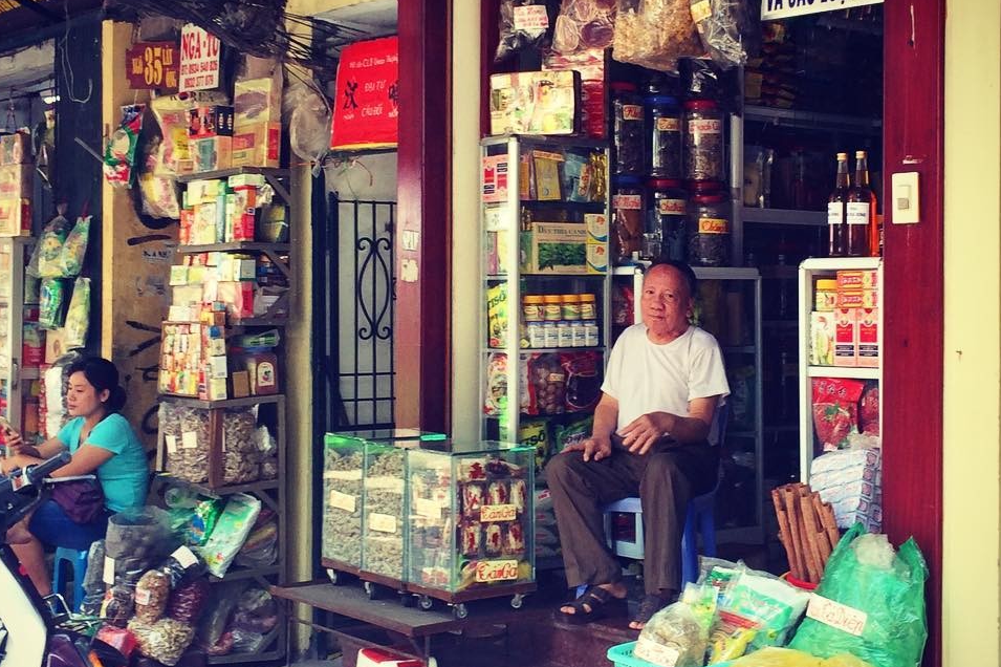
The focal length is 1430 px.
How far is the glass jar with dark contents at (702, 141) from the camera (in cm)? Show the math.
Edges: (705, 99), (705, 181)
True size ≈ 36.9 cm
Size in pixels = 181 − 99 = 82 px
Depth = focal length × true size ÷ size in pixels = 1430 × 36.9 ÷ 82 = 643.5 cm
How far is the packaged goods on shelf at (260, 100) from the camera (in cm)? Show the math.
Edges: (250, 78), (250, 131)
True size ≈ 25.7 cm
Size in pixels = 131 − 78 = 53 px
Depth = focal length × true size ÷ size in pixels = 1430 × 25.7 ÷ 53 = 693.4 cm
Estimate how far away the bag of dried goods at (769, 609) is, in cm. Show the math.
Edges: (724, 593), (797, 626)
True size ≈ 24.9 cm
Size in pixels = √((797 − 724)² + (626 − 593)²) = 80 px
Depth = focal length × true size ÷ size in pixels = 1430 × 24.9 ÷ 80 = 445.1 cm
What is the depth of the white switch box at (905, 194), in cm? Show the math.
Edges: (905, 171), (905, 225)
True size ≈ 16.2 cm
Size in pixels = 225 − 171 = 54 px
Depth = focal length × true size ÷ size in pixels = 1430 × 16.2 ÷ 54 = 429.0 cm
